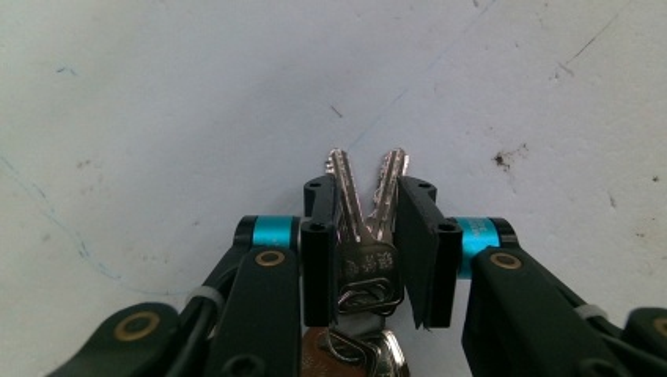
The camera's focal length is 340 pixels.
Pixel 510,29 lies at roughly 121 mm from the camera.
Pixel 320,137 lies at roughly 115 mm from the camera.
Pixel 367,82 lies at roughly 118 mm from the camera.
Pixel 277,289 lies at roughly 59 mm from the camera.
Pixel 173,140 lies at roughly 115 mm from the camera.
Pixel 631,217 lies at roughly 111 mm from the camera.
